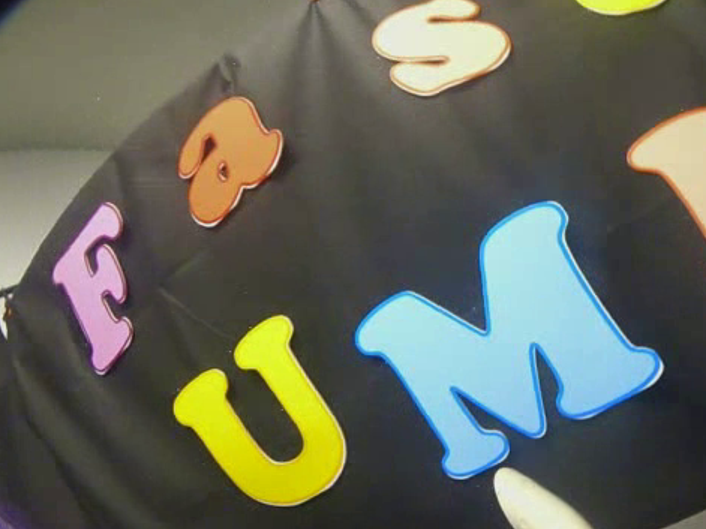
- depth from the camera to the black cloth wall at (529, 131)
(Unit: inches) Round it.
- The black cloth wall at (529, 131) sits about 24 in away.
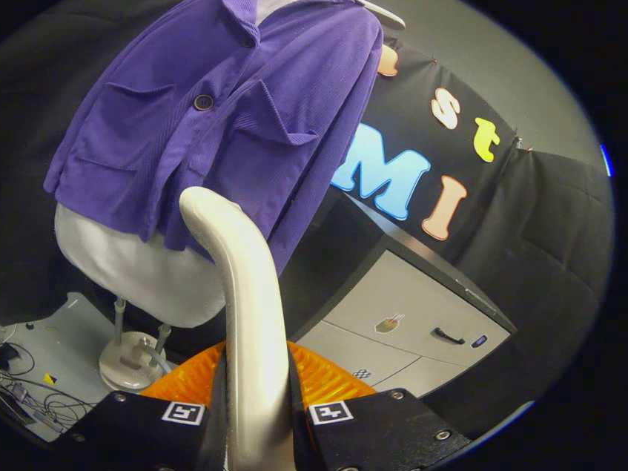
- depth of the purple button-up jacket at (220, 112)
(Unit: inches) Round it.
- The purple button-up jacket at (220, 112) sits about 8 in away.
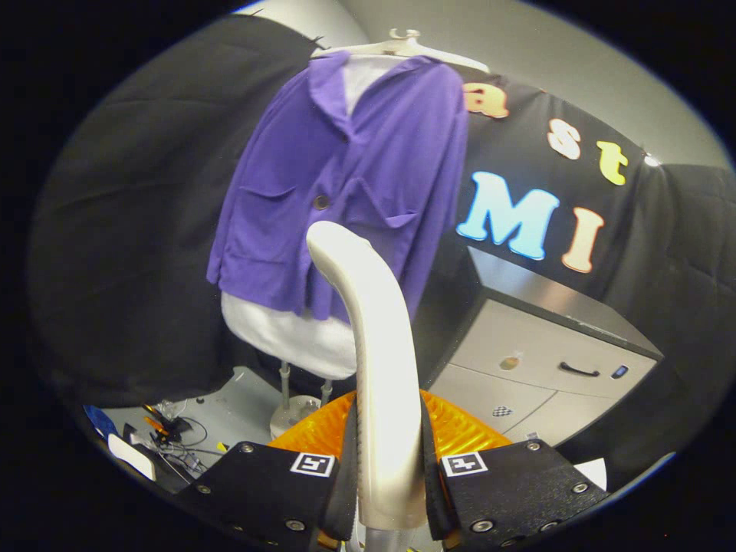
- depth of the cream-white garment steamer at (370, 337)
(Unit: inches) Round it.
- The cream-white garment steamer at (370, 337) sits about 5 in away.
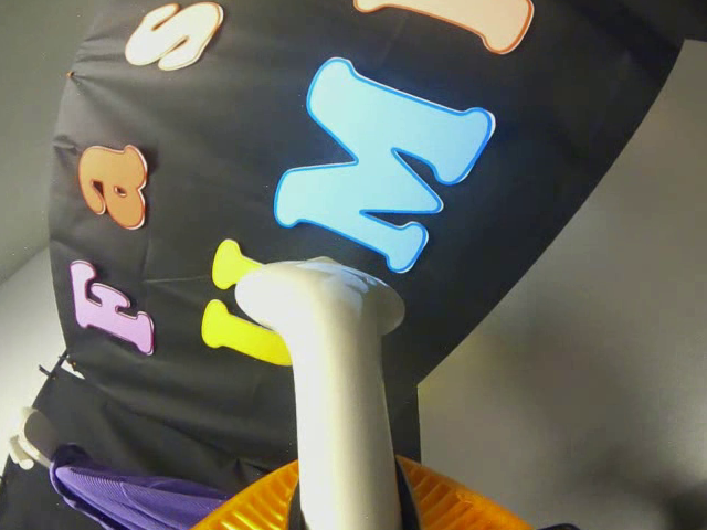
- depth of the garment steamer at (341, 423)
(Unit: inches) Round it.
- The garment steamer at (341, 423) sits about 4 in away.
